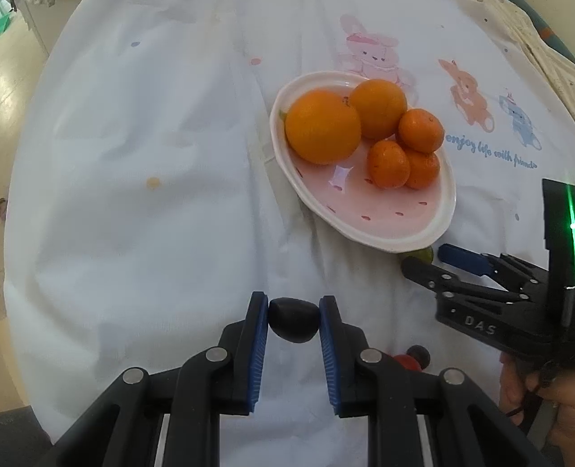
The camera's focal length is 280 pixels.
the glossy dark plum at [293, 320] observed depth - 114 mm
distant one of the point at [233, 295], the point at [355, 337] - the point at [233, 295]
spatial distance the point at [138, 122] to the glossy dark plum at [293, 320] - 184 mm
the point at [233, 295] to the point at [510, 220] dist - 350 mm
